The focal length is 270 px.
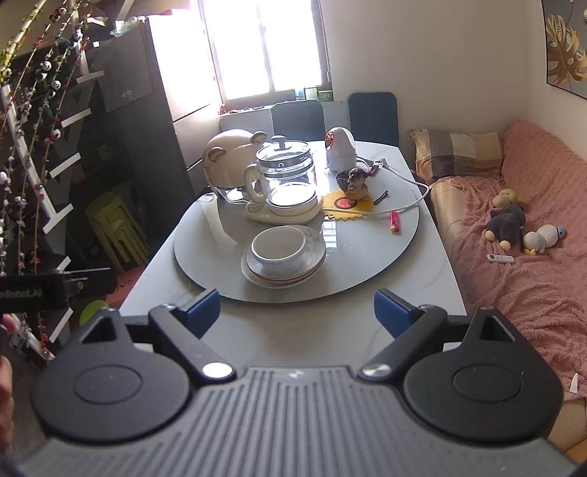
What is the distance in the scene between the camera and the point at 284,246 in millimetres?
619

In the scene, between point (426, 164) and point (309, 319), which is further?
point (426, 164)

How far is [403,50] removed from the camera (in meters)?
1.48

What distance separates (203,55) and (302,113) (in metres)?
0.95

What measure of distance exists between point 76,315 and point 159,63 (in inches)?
70.75

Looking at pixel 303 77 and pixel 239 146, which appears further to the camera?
pixel 303 77

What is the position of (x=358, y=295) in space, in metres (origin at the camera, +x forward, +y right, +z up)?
(0.572, 0.132, -0.147)

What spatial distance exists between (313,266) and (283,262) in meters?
0.07

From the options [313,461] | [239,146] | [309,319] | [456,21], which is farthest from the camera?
[456,21]

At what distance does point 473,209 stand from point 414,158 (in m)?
0.74

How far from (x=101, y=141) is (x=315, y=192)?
2.23 m

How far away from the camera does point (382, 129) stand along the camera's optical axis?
1786mm

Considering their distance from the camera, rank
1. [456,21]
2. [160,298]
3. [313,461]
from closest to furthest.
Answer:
[313,461] → [160,298] → [456,21]

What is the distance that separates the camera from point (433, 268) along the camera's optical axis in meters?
0.60

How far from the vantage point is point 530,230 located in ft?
3.53

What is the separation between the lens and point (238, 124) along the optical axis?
6.472 feet

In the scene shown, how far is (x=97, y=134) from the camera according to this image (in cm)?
182.9

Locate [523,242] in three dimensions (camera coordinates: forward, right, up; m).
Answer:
(1.022, 1.136, -0.075)

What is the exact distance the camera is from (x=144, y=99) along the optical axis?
4.651 ft

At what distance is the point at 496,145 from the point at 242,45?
2.06 m

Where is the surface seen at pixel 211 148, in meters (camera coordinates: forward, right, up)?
(0.857, -0.289, 0.267)

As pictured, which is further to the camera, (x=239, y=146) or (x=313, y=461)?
(x=239, y=146)

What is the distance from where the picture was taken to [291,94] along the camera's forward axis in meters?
1.90
